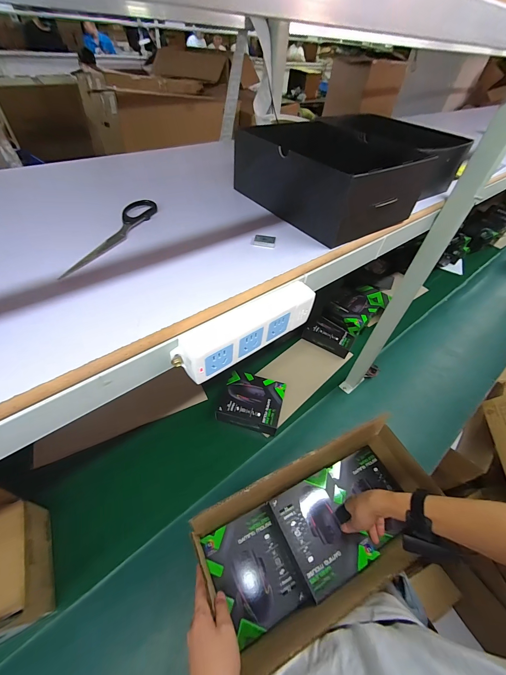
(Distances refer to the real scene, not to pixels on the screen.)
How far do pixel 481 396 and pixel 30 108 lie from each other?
256.6cm

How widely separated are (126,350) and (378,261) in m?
1.397

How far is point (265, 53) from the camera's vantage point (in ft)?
2.063

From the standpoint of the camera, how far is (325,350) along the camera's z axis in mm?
1056

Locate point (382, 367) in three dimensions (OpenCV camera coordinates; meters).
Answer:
(0.467, 0.108, 0.999)

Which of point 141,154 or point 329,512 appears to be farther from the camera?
point 141,154

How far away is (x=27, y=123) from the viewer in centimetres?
155.6

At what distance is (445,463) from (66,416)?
1.175 meters

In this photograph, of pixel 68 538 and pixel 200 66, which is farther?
pixel 200 66

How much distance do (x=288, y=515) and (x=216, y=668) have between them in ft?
0.883

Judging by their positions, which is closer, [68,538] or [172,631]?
[172,631]

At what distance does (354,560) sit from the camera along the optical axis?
54.7cm

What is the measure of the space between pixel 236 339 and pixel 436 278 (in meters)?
1.517

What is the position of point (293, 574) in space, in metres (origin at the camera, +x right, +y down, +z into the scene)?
(0.082, 0.480, 0.562)

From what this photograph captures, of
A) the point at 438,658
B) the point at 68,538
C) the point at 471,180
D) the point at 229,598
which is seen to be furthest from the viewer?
the point at 68,538

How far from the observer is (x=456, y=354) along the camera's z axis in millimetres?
1093

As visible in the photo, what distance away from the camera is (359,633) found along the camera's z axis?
36.9 centimetres

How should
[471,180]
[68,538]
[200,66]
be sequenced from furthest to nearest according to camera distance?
[200,66] → [68,538] → [471,180]

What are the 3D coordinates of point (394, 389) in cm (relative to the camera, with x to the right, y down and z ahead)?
(49.8, 18.1, 97.8)

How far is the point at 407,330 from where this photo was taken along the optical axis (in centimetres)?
116.2

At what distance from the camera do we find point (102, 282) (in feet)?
1.078

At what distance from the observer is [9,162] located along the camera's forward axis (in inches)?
54.60

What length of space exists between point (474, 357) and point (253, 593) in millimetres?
1087
